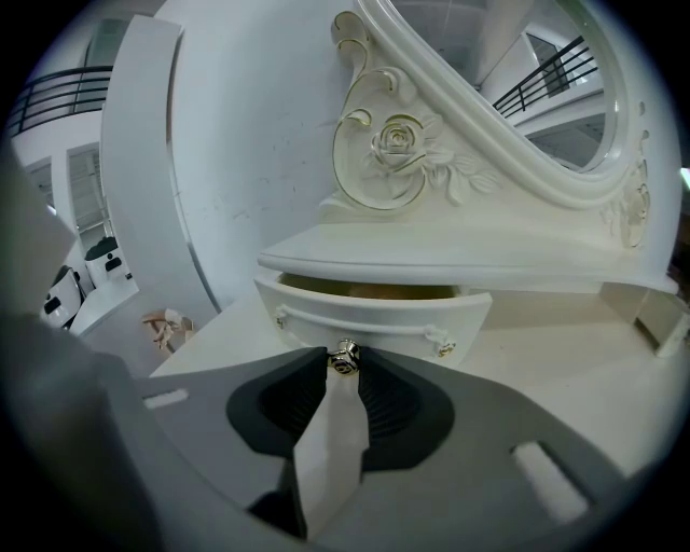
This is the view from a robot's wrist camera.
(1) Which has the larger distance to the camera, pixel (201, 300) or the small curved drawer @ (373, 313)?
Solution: pixel (201, 300)
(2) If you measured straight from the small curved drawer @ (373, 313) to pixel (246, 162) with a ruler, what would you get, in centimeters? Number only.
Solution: 40.4
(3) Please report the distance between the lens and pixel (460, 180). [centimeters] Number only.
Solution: 16.1
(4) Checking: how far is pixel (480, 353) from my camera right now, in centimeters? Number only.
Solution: 12.2
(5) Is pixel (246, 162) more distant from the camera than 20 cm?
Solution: Yep.
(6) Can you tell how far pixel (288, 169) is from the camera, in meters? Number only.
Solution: 0.266
